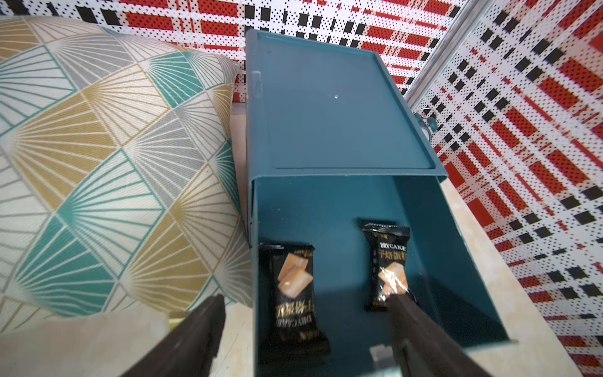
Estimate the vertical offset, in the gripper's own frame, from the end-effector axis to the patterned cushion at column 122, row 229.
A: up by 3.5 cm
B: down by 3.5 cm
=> B: down by 3.5 cm
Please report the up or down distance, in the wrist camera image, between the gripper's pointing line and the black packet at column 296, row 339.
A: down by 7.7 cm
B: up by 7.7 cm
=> A: down by 7.7 cm
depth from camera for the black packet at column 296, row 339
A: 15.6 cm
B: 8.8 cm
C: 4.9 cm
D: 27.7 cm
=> A: 15.6 cm
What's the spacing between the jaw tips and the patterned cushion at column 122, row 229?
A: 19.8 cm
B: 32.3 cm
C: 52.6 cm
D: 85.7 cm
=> A: 19.8 cm
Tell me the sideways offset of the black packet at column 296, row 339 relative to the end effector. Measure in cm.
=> Left by 0.6 cm.
